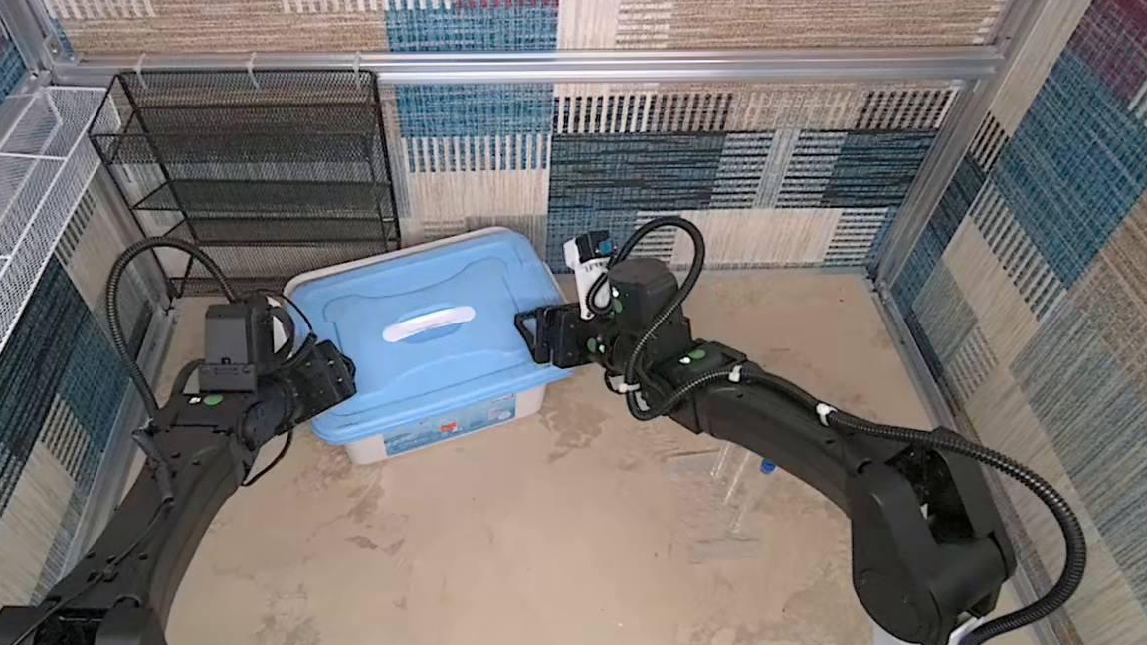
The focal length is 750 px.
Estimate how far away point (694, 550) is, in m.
0.907
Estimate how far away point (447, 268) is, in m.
0.986
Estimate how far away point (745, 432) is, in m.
0.644
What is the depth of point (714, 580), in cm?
91.0
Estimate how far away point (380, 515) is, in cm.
97.1
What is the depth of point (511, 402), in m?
1.000
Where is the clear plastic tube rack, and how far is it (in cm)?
(717, 506), 97.1 cm
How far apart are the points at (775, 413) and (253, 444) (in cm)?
42.7
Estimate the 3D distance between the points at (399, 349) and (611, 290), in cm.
29.2
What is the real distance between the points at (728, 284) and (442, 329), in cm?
56.0
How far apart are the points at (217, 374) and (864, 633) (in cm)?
76.3
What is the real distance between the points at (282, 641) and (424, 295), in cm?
44.0
